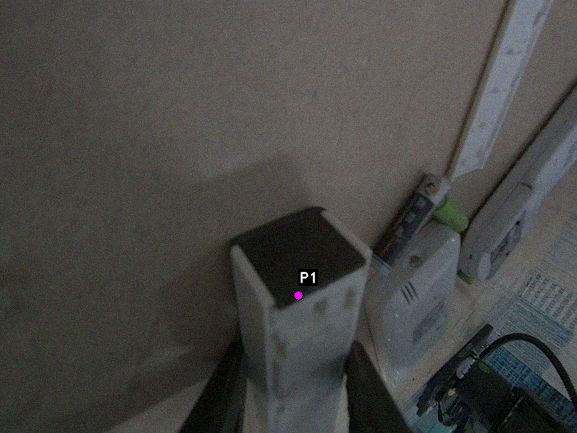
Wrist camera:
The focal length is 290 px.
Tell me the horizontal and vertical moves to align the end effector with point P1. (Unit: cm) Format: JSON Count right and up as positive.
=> {"right_cm": 0.2, "up_cm": 4.1}
